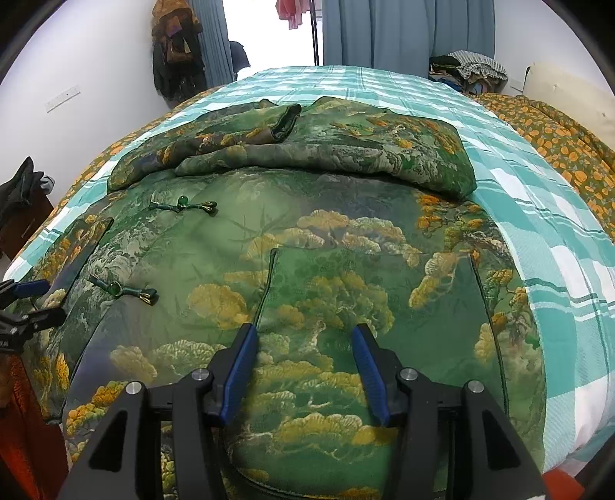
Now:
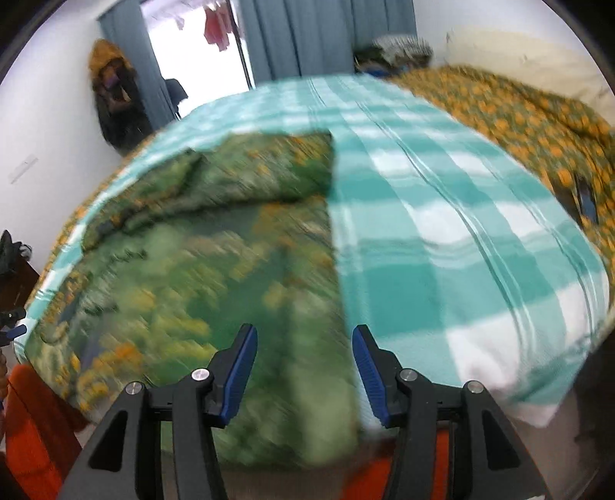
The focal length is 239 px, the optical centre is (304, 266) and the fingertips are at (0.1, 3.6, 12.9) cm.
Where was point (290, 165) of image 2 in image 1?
[438, 149]
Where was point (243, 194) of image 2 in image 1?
[388, 164]
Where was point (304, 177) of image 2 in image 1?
[460, 170]
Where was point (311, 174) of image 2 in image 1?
[465, 169]
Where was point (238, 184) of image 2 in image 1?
[375, 149]
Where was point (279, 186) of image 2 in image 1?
[436, 170]
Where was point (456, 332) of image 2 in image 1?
[580, 393]
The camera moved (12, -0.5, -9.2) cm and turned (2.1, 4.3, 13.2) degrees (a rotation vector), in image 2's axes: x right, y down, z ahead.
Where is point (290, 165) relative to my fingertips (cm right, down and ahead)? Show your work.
In image 1: (438, 149)
Lens distortion: too large to triangulate
Depth by eye ~ 31.8 cm
Right of the camera ~ -2.0 cm
Down from the camera ~ -14.4 cm
Offset = (right, down, depth) - fingertips = (-2.0, -14.4, 31.8) - (0.1, 3.6, 12.9) = (-2.1, -18.0, 18.9) cm
If I closed now, would that point be between the fingertips? no
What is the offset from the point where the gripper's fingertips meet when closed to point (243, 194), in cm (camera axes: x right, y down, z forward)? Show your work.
In image 1: (388, 164)
Lens distortion: too large to triangulate
Depth by eye ~ 29.4 cm
Right of the camera ~ -8.0 cm
Down from the camera ~ -9.3 cm
Offset = (right, down, depth) - fingertips = (-8.0, -9.3, 29.4) - (0.1, 3.6, 12.9) = (-8.1, -12.9, 16.5) cm
If I closed now, would that point be between the fingertips? no
